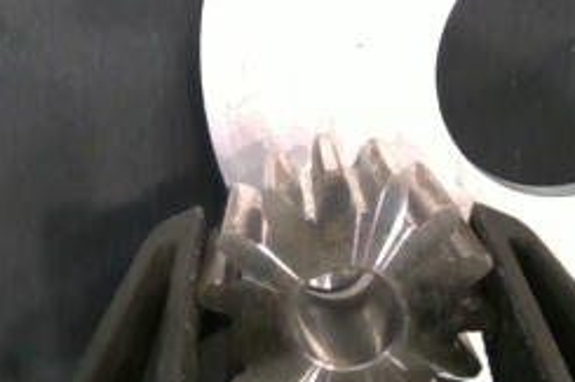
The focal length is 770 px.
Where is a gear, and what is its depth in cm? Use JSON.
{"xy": [350, 258], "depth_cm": 10.3}
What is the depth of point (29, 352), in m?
0.171
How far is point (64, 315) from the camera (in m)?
0.167
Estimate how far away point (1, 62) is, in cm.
14.6
